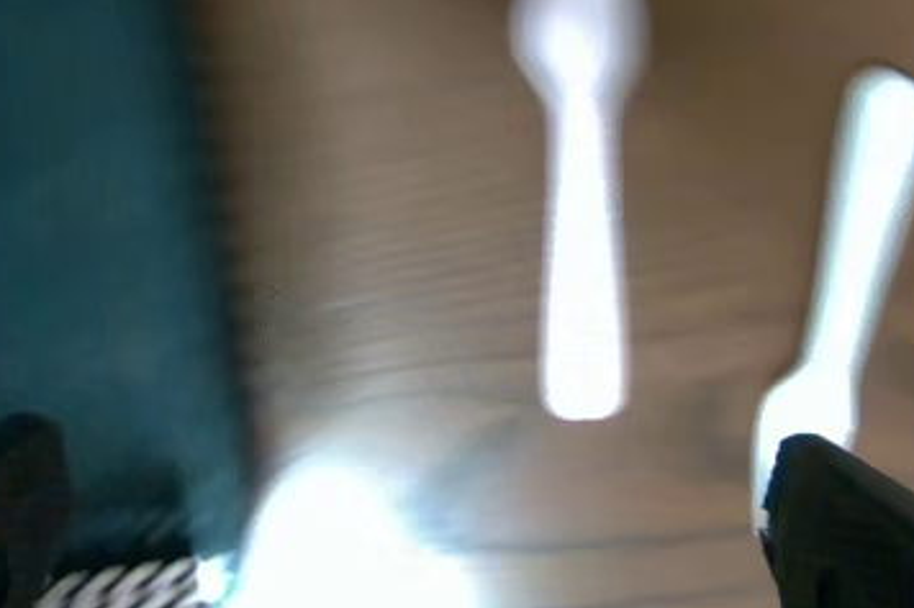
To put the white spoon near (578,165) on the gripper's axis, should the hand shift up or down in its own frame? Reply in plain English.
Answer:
In the gripper's frame, the vertical direction toward the white spoon near (578,165) is down.
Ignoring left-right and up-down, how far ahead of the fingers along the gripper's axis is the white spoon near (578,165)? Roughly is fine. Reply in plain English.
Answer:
Ignoring sideways offset, the white spoon near (578,165) is ahead of the fingertips along the gripper's axis by 0.19 m.
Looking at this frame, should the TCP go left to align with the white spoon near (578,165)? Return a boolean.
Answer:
False
